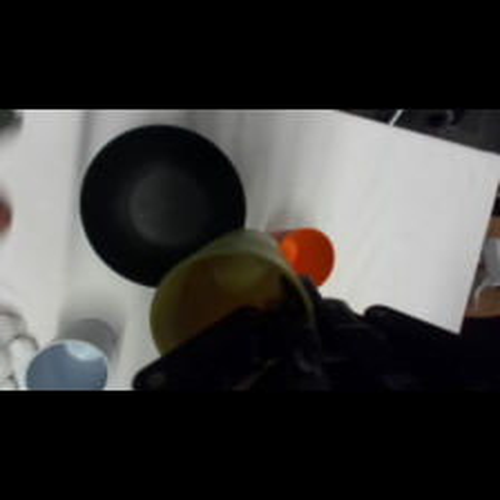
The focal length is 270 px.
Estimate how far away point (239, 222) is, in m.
0.32
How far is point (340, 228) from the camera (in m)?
0.43
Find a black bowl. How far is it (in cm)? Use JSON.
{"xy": [164, 204], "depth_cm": 35.0}
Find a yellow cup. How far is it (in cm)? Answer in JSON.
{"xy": [226, 300], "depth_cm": 19.9}
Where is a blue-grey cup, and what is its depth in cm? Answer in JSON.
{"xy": [68, 362], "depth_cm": 33.5}
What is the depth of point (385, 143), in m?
0.43
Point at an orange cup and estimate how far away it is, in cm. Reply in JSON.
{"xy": [309, 253], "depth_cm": 38.3}
